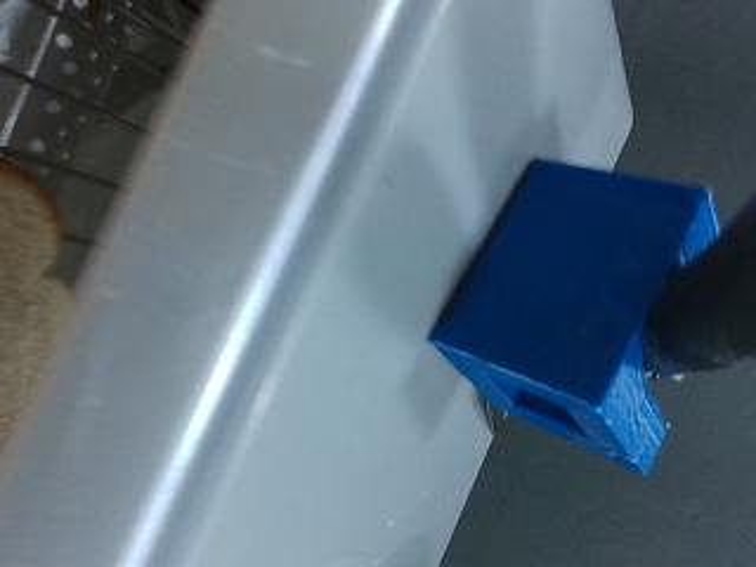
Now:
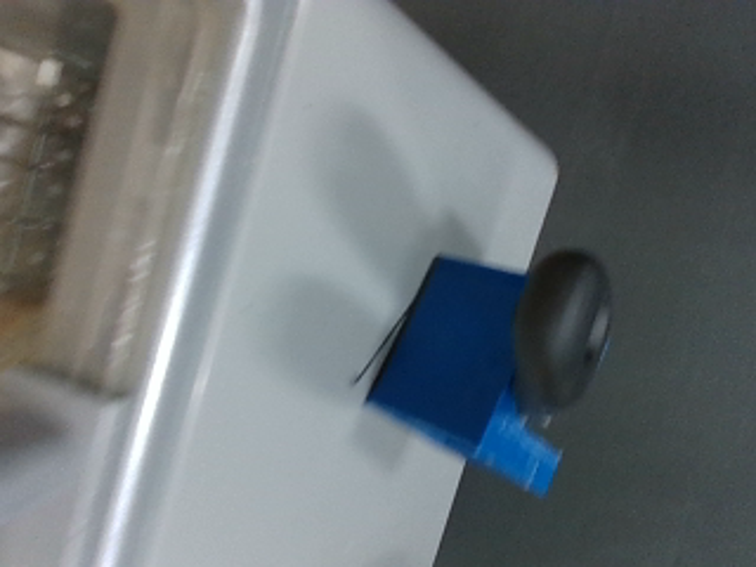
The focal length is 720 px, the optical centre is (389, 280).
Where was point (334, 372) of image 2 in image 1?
[409, 288]
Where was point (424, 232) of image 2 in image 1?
[525, 126]
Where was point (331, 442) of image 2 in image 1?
[386, 385]
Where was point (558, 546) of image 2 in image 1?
[547, 539]
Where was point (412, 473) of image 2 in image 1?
[445, 440]
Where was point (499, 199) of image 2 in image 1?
[590, 114]
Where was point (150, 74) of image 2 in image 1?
out of view
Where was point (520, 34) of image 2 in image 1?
out of view
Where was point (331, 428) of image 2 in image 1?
[390, 366]
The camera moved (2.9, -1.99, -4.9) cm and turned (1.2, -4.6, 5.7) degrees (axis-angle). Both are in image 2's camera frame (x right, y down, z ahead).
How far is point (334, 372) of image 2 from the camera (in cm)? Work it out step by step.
Match in image 1: (409, 288)
Lens distortion: small
Corrected for the turn = (409, 288) rotated by (-1.2, 4.6, -5.7) degrees = (468, 298)
Shift in x = 468 - 334 = 134 px
Pixels from centre = 468 - 389 = 79 px
Depth = (focal length * move right - pixels from centre * move ahead) / shift = (720 * 2.9 - 79 * (-4.9)) / 134 = (2088 - (-387.1)) / 134 = 2475.1 / 134 = 18.5 cm
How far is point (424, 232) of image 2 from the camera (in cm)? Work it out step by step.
Match in image 1: (525, 126)
Lens distortion: small
Corrected for the turn = (525, 126) rotated by (-1.2, 4.6, -5.7) degrees = (569, 123)
Shift in x = 569 - 424 = 145 px
Pixels from centre = 569 - 389 = 180 px
Depth = (focal length * move right - pixels from centre * move ahead) / shift = (720 * 2.9 - 180 * (-4.9)) / 145 = (2088 - (-882)) / 145 = 2970 / 145 = 20.5 cm
